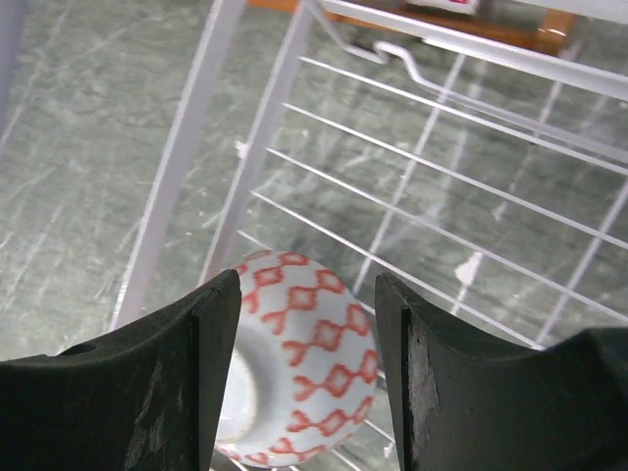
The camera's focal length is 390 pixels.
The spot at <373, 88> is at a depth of 0.241 meters.
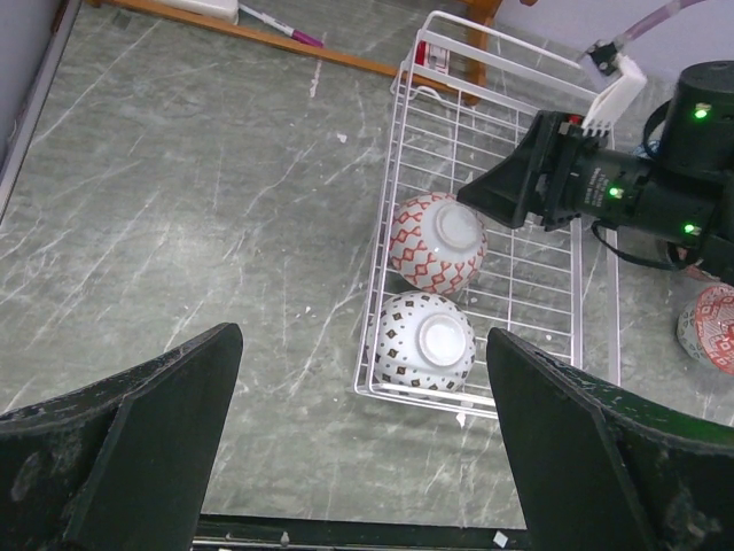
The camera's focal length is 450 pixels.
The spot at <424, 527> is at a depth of 0.474 meters.
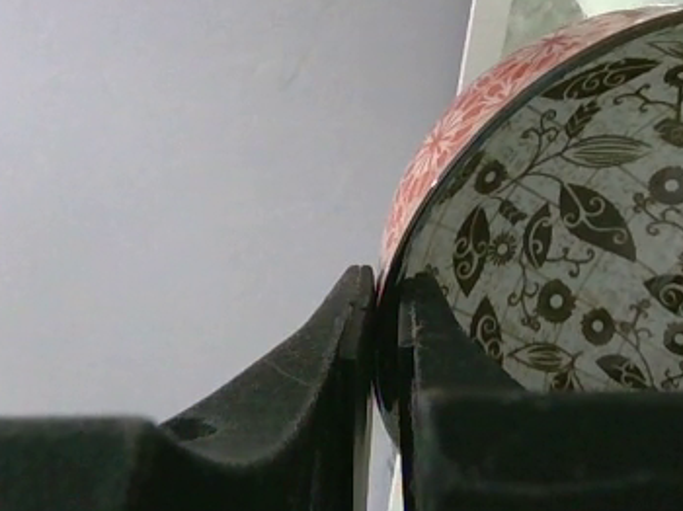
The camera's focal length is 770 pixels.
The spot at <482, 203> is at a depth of 0.170 meters.
